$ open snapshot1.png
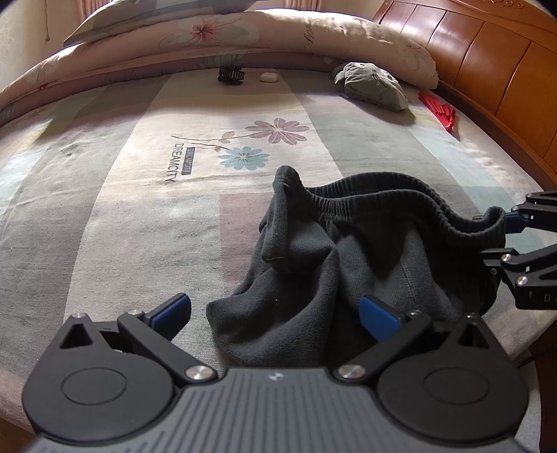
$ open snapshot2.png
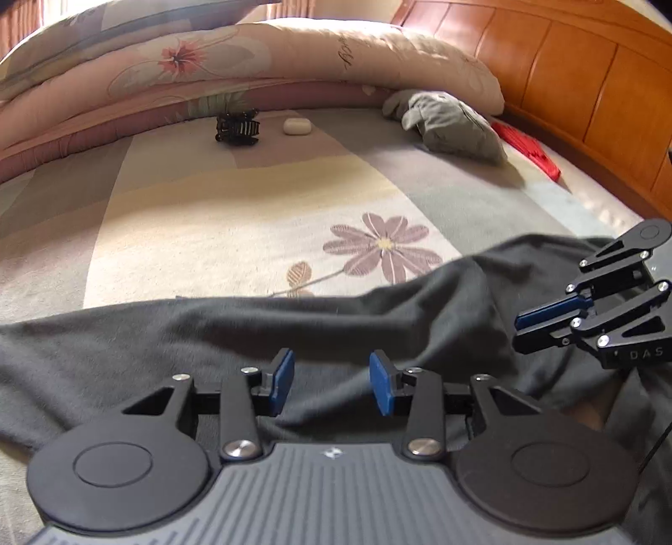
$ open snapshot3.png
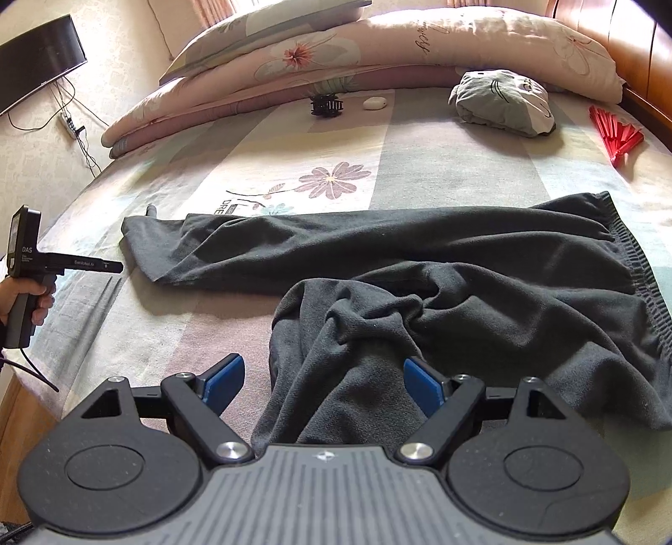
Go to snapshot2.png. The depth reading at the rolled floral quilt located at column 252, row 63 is 46 centimetres.
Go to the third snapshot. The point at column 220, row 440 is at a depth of 6 centimetres.
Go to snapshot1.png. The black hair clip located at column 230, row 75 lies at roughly 59 centimetres from the camera.
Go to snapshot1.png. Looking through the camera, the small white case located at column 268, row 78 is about 63 centimetres away.
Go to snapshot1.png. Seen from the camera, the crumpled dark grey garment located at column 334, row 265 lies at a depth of 16 centimetres.
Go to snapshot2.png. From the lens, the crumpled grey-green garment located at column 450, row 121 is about 44 centimetres away.
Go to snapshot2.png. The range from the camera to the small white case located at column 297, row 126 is 48 centimetres.
